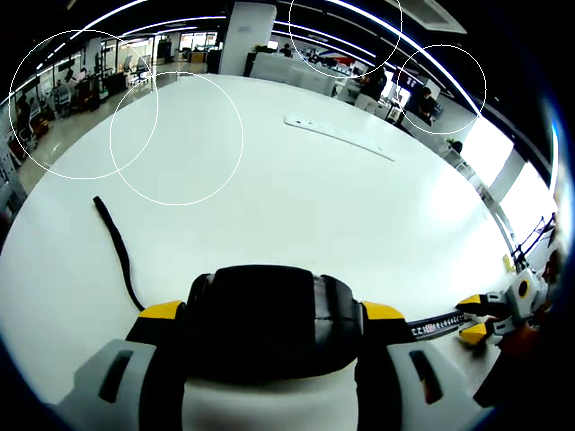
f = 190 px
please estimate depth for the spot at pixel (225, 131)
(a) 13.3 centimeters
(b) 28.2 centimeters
b
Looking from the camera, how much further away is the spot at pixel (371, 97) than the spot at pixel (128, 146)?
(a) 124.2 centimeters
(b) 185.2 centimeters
b
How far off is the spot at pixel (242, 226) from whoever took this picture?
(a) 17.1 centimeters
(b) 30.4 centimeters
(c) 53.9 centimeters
a
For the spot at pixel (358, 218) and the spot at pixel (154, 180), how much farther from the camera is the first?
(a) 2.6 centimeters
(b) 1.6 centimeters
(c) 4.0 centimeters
c
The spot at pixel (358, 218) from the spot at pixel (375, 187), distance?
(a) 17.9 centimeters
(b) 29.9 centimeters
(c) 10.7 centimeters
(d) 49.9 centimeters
c
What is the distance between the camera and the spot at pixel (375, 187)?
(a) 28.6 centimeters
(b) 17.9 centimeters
a
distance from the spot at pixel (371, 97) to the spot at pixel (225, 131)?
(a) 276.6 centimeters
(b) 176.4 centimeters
a
